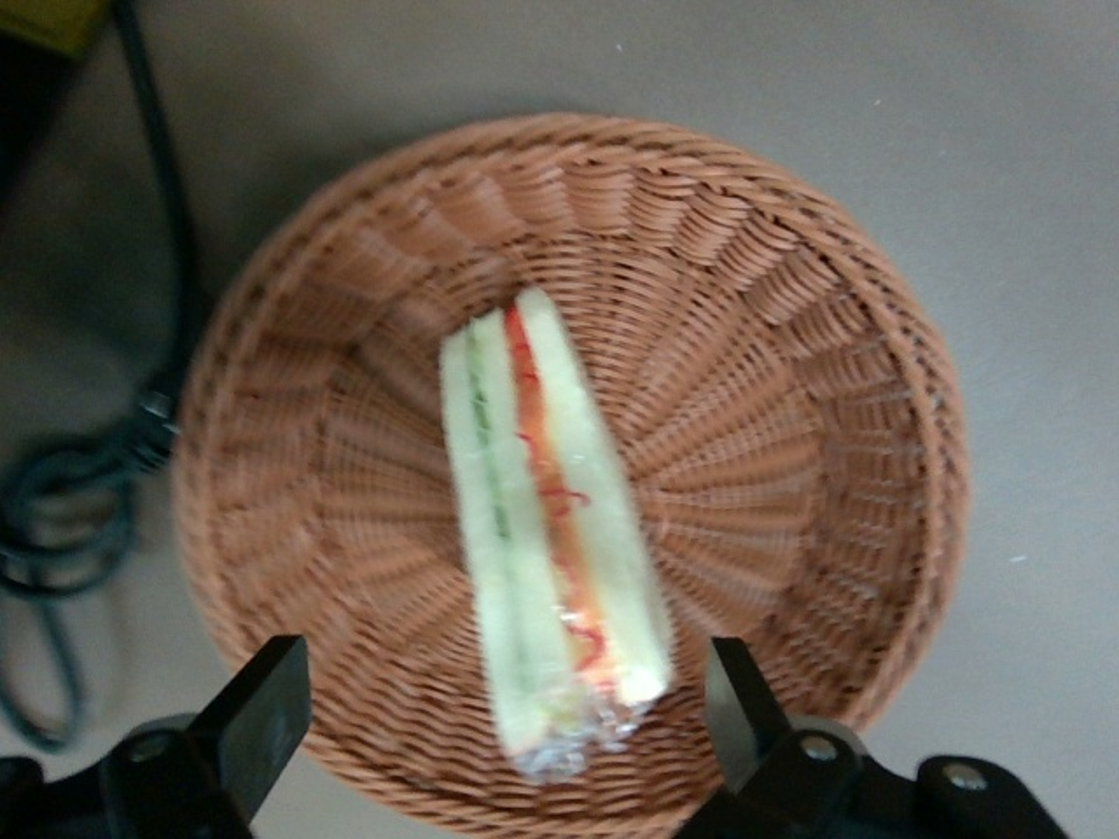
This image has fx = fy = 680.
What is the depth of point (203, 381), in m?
0.238
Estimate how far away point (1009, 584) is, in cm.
31.7
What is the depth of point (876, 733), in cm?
34.0
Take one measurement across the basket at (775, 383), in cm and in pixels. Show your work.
Actual size ≈ 28.8 cm
Edge pixels: (175, 476), (966, 476)
Apparent size = 966 − 175 = 791 px
